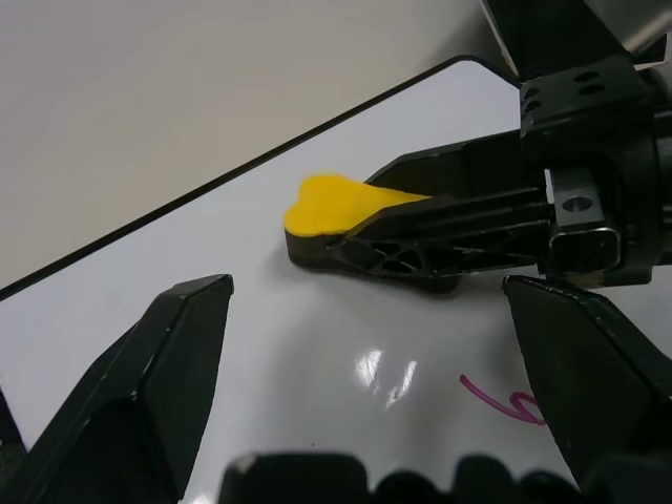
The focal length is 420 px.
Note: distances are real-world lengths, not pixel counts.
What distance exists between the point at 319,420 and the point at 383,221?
0.225ft

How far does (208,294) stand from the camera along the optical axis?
8.6 cm

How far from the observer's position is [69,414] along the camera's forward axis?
2.30 inches

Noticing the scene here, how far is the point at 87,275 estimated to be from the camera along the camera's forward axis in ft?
0.52

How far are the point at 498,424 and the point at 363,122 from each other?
6.13 inches

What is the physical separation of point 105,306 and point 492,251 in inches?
5.38

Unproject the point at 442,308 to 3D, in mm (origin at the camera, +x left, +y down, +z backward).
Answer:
(-41, 21, -160)

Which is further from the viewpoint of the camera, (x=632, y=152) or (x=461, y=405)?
(x=461, y=405)

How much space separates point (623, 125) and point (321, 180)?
100 mm

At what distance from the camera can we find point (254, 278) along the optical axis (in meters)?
0.16

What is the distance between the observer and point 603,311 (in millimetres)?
72

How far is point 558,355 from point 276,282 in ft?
0.35

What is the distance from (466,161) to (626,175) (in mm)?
56

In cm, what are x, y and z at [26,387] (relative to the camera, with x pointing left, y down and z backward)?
(10.3, 4.5, -13.7)

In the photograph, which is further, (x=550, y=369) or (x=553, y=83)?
(x=553, y=83)

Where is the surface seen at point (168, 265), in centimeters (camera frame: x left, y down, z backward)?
(6.6, 0.4, -16.3)

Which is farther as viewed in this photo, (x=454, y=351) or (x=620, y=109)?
(x=454, y=351)

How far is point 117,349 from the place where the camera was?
0.222ft

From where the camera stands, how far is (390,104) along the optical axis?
0.749 feet

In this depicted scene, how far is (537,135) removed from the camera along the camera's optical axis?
0.11 m

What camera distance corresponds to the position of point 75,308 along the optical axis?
0.15 metres
